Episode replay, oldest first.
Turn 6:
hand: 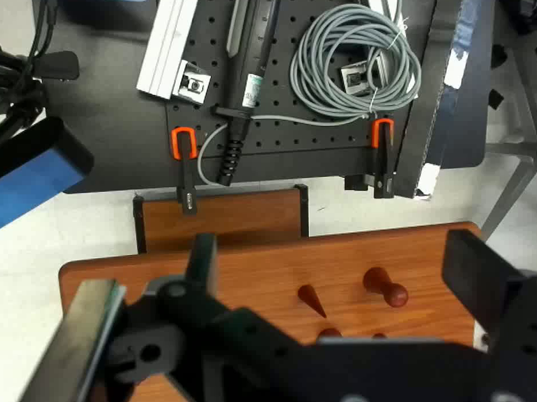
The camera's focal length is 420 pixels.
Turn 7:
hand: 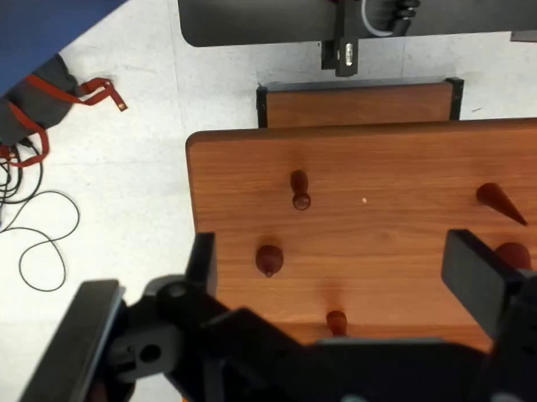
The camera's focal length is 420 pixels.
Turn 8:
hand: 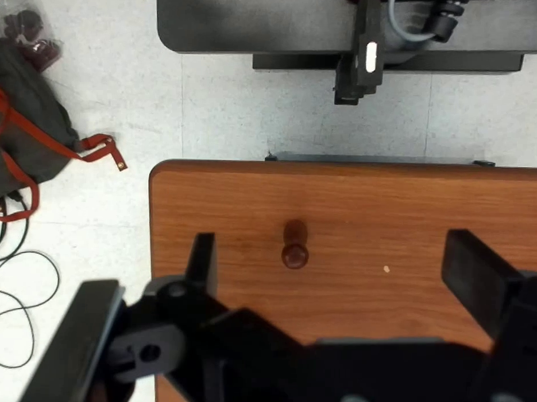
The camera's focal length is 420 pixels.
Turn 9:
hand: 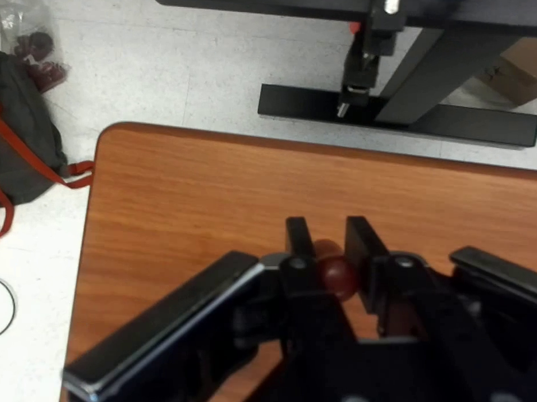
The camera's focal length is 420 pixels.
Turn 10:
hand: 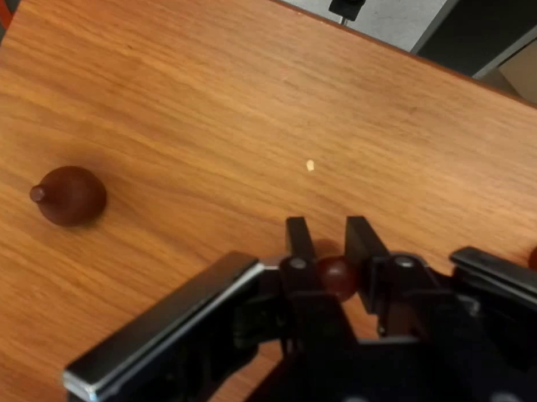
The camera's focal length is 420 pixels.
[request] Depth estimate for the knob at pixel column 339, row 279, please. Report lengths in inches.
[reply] 5.9in
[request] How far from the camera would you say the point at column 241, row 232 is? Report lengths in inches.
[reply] 9.2in
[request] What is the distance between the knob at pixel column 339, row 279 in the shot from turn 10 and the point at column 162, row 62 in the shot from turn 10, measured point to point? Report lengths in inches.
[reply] 6.5in
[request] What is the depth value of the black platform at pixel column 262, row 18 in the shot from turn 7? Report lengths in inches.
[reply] 16.3in
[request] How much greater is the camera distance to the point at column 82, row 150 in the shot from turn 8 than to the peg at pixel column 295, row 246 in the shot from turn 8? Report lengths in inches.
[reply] 33.6in
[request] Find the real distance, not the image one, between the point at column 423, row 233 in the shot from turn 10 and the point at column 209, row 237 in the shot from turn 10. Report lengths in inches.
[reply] 4.6in
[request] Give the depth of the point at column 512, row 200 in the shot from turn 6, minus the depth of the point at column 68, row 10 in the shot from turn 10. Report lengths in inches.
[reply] 45.0in
